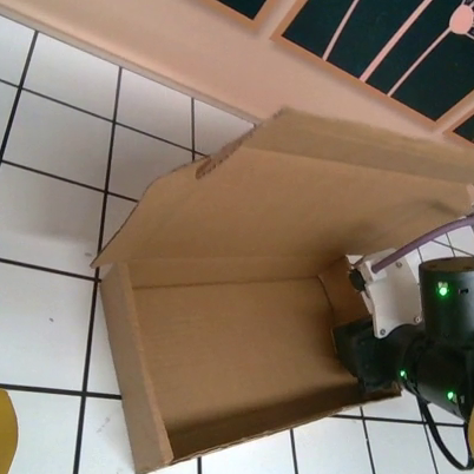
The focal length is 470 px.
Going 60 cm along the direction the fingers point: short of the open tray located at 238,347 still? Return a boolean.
false
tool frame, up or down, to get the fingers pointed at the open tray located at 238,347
down
